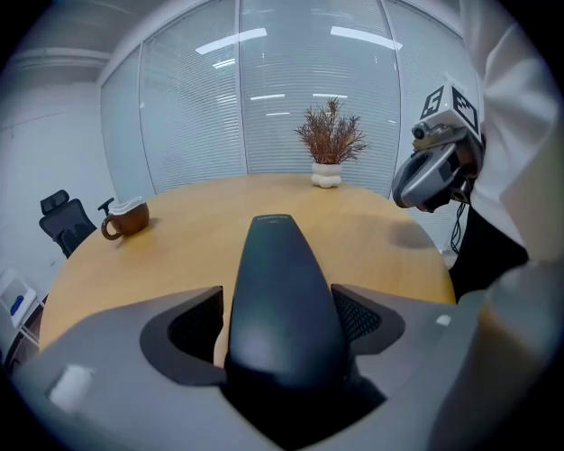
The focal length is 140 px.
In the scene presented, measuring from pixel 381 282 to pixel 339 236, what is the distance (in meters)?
0.094

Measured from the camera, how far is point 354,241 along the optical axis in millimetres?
193

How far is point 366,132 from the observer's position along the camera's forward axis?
2.234 ft

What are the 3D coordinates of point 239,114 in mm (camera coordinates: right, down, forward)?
(-280, -735, 717)

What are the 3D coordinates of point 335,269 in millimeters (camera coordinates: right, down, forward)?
(63, 52, 150)

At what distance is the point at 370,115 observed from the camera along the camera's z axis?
624 mm

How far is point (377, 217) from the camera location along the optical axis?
255 millimetres

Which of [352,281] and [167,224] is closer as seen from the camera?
[352,281]

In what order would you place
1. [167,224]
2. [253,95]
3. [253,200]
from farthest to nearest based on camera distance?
[253,95] > [253,200] > [167,224]

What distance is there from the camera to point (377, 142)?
70.0 cm

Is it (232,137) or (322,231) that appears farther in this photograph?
(232,137)

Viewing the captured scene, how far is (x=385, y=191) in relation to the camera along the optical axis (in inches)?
33.23

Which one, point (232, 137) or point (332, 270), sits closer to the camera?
point (332, 270)

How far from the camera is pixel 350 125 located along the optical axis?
35.7 cm

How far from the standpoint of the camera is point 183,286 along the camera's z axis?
129mm

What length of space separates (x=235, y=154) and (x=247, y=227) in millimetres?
840

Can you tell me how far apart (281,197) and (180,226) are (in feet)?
0.863

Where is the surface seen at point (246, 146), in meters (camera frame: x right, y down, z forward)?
(-0.241, -0.538, 0.827)

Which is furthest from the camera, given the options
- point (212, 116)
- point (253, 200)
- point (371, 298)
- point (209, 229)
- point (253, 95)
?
point (212, 116)

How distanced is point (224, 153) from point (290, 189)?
0.728 metres

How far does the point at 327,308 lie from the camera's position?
73 mm

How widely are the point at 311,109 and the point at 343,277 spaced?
93.8 centimetres

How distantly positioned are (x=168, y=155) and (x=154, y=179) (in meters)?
0.359
